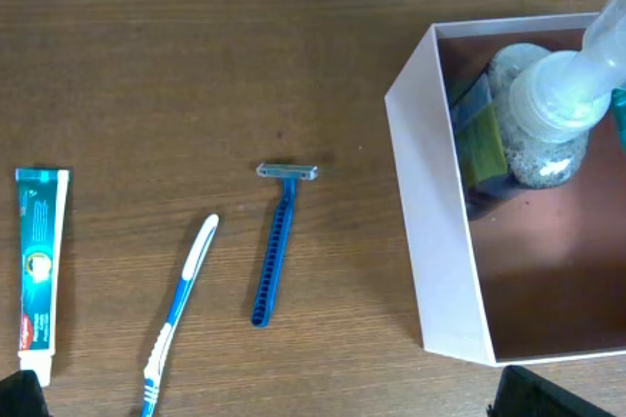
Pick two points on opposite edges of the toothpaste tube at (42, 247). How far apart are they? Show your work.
True span ≈ 14.5 cm
Edge pixels: (42, 169), (42, 386)
Span in pixels = 386 − 169 = 217 px
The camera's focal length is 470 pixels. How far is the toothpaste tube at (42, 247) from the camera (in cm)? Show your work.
Distance = focal length × true span ÷ span in pixels = 470 × 14.5 ÷ 217 = 31.4 cm
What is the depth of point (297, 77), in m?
0.352
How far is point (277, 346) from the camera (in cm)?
31.6
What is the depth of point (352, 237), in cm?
33.2
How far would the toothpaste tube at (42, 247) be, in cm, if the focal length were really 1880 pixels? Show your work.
Distance = focal length × true span ÷ span in pixels = 1880 × 14.5 ÷ 217 = 125.6 cm
